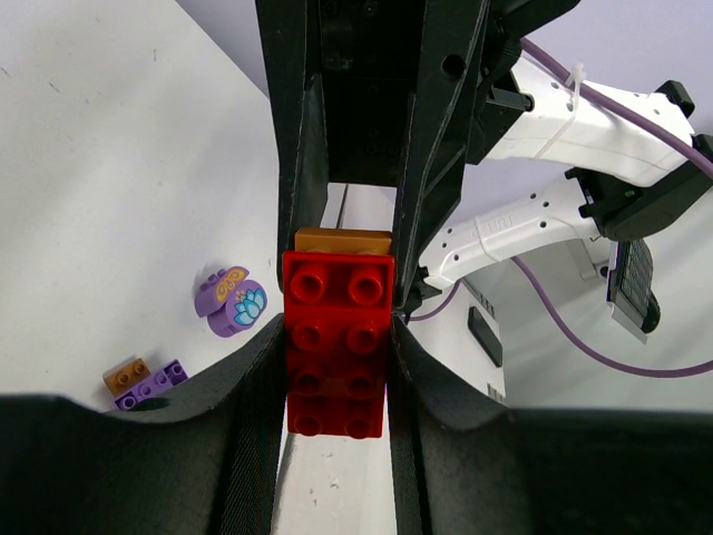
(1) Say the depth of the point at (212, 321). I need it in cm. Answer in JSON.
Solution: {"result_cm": 44.3}
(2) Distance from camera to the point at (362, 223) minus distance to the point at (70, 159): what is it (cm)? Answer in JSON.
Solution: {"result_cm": 36.6}
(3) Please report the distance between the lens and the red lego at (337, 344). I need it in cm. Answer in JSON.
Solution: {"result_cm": 13.2}
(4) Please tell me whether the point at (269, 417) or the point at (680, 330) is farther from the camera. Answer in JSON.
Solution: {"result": "point at (680, 330)"}
